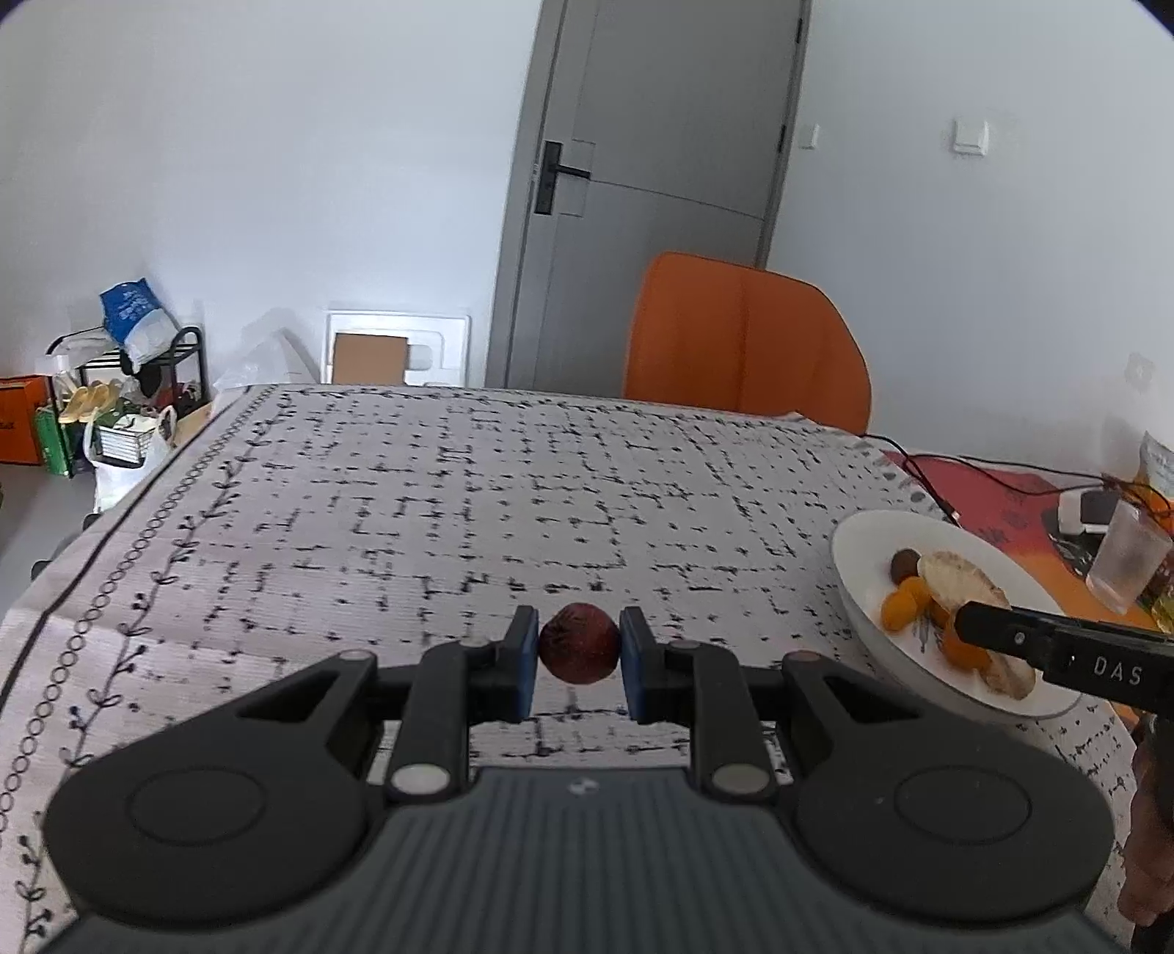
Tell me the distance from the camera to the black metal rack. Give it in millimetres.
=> The camera is 1389 millimetres from the black metal rack.
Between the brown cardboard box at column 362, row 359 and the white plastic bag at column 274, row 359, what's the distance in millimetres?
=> Roughly 284 millimetres in a straight line.
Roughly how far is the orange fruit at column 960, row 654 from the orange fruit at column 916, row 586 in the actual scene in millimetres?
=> Just about 55 millimetres.
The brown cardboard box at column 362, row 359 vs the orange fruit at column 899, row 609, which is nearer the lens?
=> That's the orange fruit.
